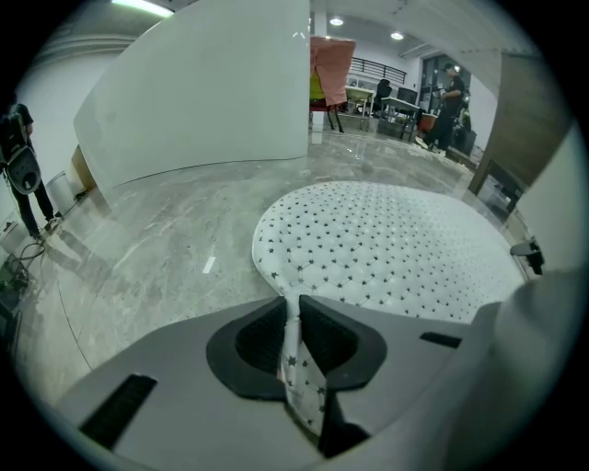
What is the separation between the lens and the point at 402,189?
267 millimetres

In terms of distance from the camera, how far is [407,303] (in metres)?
0.098

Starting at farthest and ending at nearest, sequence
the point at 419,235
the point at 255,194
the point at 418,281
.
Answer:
the point at 255,194 → the point at 419,235 → the point at 418,281

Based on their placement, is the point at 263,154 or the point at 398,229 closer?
the point at 398,229

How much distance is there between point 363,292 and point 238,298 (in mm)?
116

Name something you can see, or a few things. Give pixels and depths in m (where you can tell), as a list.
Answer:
- mat [395, 247]: 0.146 m
- person [25, 204]

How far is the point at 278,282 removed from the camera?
0.411 feet

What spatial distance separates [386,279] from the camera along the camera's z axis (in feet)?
0.402

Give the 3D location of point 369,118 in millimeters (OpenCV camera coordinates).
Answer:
(1558, -2374, 2159)

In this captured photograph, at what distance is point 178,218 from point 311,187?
0.786 feet

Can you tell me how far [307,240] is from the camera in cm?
15.4

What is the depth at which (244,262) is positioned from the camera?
139 mm

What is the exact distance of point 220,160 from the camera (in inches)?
15.56

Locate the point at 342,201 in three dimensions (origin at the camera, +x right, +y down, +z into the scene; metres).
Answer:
(0.080, -0.053, 0.215)

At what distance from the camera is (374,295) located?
11.9 cm

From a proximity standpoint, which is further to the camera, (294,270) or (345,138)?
(345,138)

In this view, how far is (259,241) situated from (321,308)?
0.314 ft

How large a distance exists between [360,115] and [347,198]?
3.179 meters
